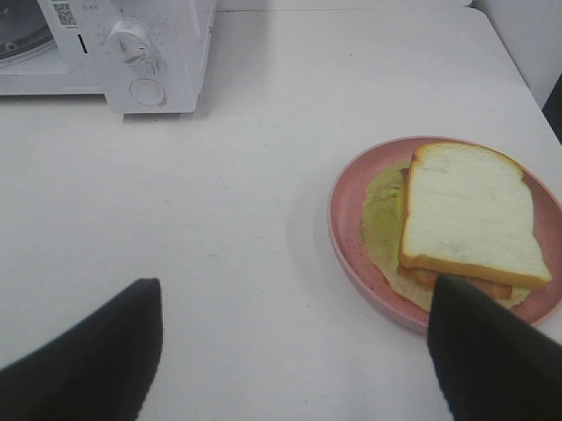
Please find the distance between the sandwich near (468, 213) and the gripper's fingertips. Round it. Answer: 30 cm.
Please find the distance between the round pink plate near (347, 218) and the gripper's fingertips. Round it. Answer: 32 cm.
